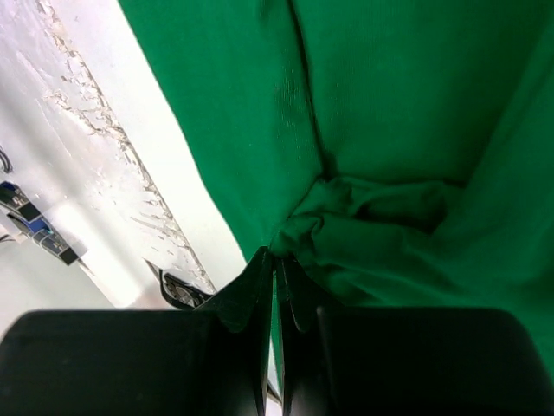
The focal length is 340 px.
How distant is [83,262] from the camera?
0.68 m

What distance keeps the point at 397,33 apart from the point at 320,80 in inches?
0.97

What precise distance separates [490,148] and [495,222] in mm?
19

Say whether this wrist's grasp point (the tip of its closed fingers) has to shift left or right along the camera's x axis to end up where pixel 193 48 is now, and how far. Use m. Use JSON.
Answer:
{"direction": "left", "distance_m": 0.028}

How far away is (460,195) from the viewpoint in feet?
0.31

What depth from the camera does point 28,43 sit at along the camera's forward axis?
0.21m

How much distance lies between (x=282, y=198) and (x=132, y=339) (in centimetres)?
10.1

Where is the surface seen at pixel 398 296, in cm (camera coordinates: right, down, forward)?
(4.5, 3.3, 12.3)

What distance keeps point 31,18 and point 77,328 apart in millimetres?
227

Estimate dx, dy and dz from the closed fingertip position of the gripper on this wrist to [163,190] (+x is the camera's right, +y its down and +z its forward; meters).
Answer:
(-0.074, -0.032, 0.079)

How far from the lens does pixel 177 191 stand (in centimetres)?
21.6

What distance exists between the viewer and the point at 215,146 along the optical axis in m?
0.14

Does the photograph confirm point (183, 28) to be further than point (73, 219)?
No

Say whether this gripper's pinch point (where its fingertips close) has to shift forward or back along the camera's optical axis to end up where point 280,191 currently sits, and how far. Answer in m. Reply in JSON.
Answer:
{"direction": "back", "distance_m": 0.021}

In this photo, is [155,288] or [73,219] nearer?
[155,288]

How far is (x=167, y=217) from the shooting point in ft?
0.83

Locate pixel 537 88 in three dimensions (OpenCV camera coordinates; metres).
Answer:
(0.055, -0.024, 0.070)

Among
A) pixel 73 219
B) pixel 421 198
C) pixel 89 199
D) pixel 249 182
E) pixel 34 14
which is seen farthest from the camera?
pixel 73 219

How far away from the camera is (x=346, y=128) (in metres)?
0.11

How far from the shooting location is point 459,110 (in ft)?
0.28

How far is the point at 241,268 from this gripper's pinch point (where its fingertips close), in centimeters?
8.8

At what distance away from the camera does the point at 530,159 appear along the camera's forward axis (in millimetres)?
76

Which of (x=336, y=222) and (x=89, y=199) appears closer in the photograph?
(x=336, y=222)

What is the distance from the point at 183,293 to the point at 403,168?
287mm

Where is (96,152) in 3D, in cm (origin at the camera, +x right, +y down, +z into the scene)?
(-13.5, -4.1, 25.8)

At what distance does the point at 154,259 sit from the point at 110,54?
229 mm

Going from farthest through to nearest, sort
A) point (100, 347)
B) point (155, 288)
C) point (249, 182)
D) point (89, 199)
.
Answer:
point (155, 288)
point (89, 199)
point (249, 182)
point (100, 347)
